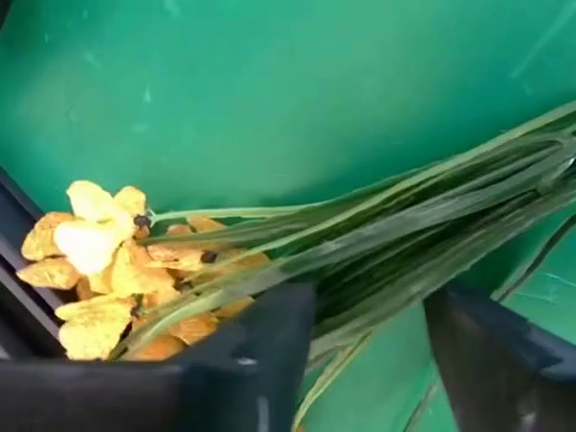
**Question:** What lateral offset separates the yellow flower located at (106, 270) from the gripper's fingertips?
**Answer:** Left: 7.2 cm.

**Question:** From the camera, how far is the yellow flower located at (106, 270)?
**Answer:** About 10.4 cm.

